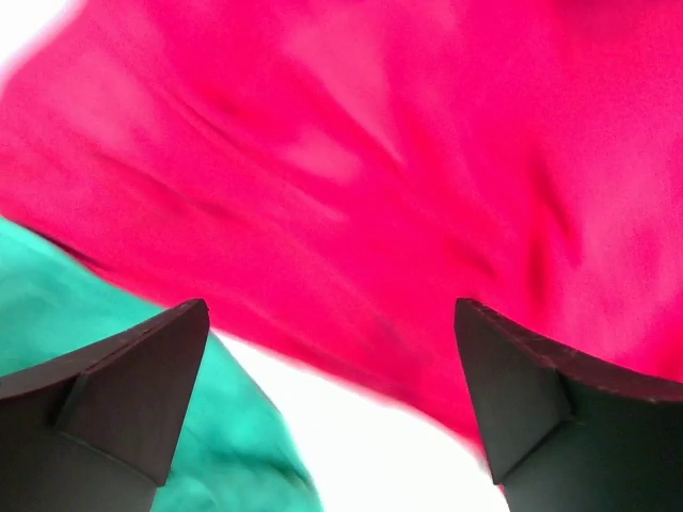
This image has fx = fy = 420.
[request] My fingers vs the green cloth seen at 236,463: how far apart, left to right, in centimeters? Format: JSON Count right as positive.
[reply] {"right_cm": -5.5}
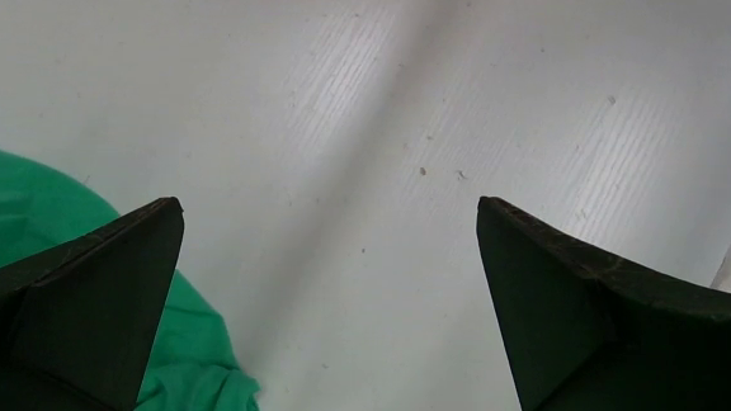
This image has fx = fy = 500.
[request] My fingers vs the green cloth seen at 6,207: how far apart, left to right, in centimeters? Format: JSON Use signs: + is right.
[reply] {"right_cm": -22.8}
